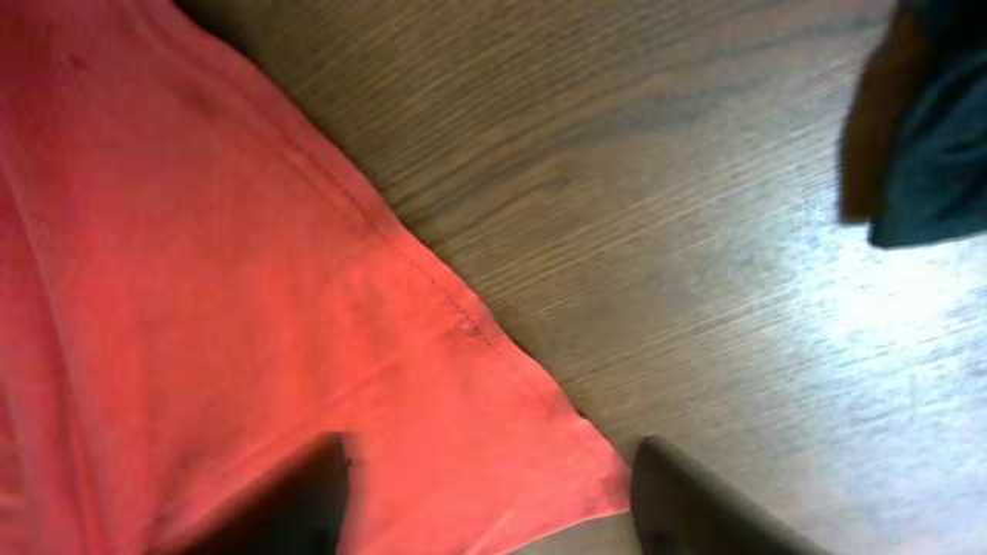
Q1. Please give the horizontal and the vertical move that line up the jaws with the dark garment at 933,199. Give it in centimeters. Digits only. Count left and up as positive.
A1. [-13.3, 3.0]

Q2. How far in front of the end effector tip, along its axis, is the dark garment at 933,199? Give it in centimeters. Digits only.
A2. 7.4

